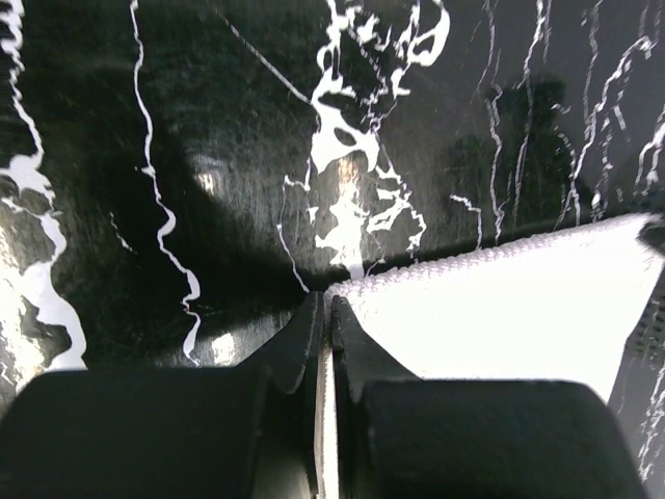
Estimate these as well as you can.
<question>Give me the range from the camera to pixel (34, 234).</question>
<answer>10.7 cm</answer>
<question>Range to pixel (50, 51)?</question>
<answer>9.8 cm</answer>
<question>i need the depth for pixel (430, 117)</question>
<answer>15.7 cm</answer>
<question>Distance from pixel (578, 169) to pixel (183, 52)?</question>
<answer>19.9 cm</answer>
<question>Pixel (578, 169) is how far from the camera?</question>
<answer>21.2 cm</answer>
